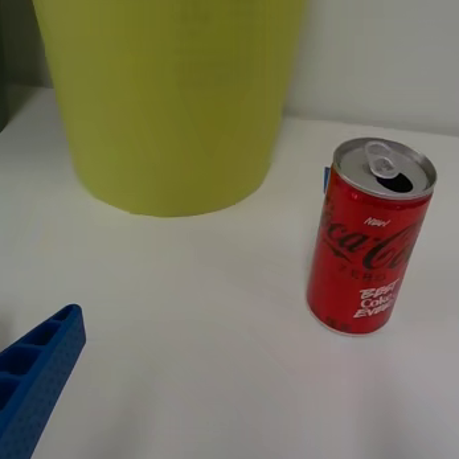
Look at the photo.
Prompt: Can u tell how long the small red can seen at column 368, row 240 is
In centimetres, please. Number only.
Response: 11.2

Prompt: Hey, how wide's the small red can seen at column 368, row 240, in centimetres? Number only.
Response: 5.0

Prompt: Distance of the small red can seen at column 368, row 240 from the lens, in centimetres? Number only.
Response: 25.5

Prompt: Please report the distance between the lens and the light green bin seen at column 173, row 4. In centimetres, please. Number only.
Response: 27.3

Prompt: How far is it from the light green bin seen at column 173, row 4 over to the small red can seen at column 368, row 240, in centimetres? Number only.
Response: 15.8

